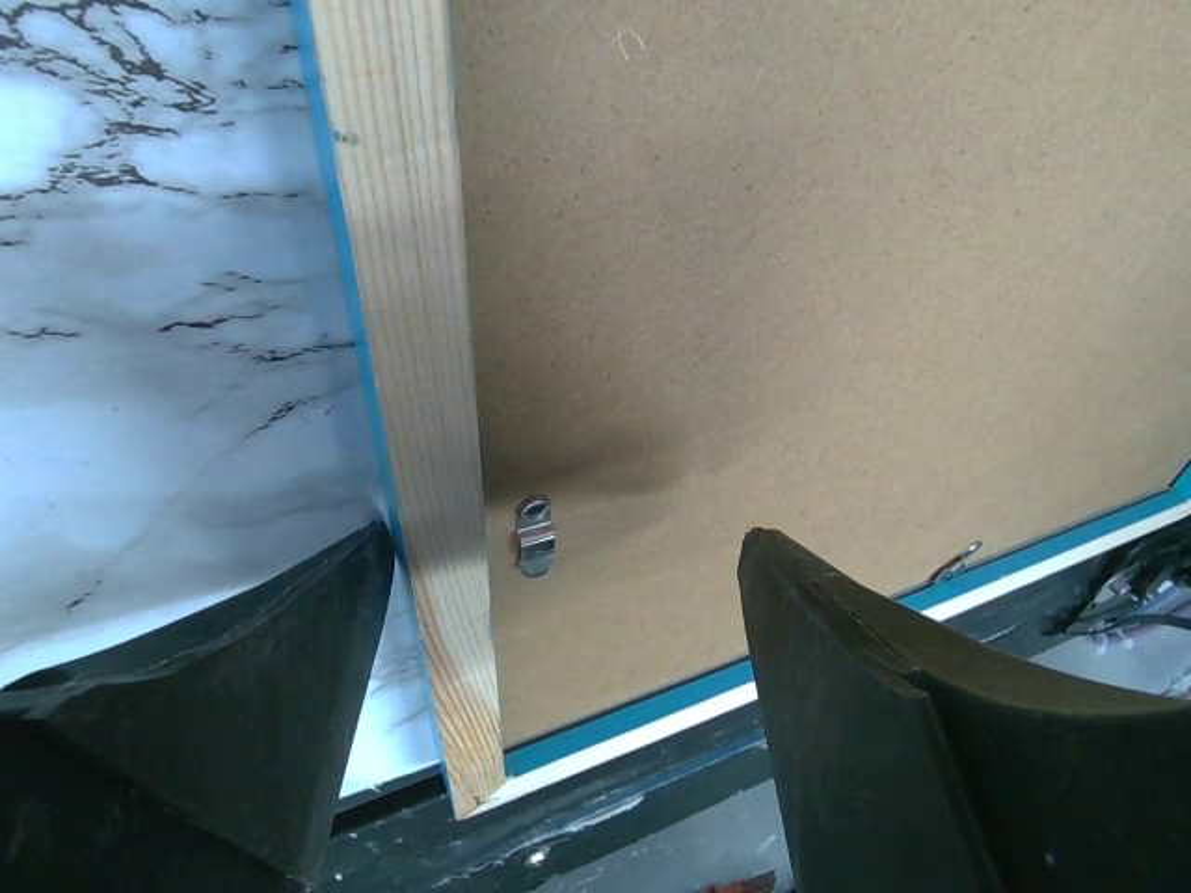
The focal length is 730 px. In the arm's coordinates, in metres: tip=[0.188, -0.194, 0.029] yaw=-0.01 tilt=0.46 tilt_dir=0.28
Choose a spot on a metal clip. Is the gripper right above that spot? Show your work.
Metal clip: pixel (535, 531)
Spot straight below the gripper: (537, 492)
Offset right in the image ~ -0.001 m
Offset up in the image ~ -0.011 m
Image right, in the arm's axes = (cos(yaw), sin(yaw)) = (cos(-0.01), sin(-0.01)) = (1.000, -0.010)
Image up, in the arm's axes = (-sin(yaw), cos(yaw)) = (0.010, 1.000)
Move = offset right * image right + offset up * image up = -0.001 * (1.000, -0.010) + (-0.011) * (0.010, 1.000) = (-0.001, -0.011) m
Goal = tip + move = (0.188, -0.194) + (-0.001, -0.011) = (0.187, -0.205) m
Length of the move = sqrt((-0.001)**2 + (-0.011)**2) = 0.011 m
Lined up (within 0.02 m)? 0.011 < 0.02, so yes
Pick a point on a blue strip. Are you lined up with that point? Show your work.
Blue strip: pixel (683, 696)
Spot straight below the gripper: (537, 492)
Offset right in the image ~ 0.045 m
Offset up in the image ~ -0.119 m
Image right, in the arm's axes = (cos(yaw), sin(yaw)) = (cos(-0.01), sin(-0.01)) = (1.000, -0.010)
Image up, in the arm's axes = (-sin(yaw), cos(yaw)) = (0.010, 1.000)
Move = offset right * image right + offset up * image up = 0.045 * (1.000, -0.010) + (-0.119) * (0.010, 1.000) = (0.044, -0.119) m
Goal = tip + move = (0.188, -0.194) + (0.044, -0.119) = (0.232, -0.313) m
Length of the move = sqrt(0.044**2 + (-0.119)**2) = 0.127 m
Lined up (within 0.02 m)? 0.127 >= 0.02, so no
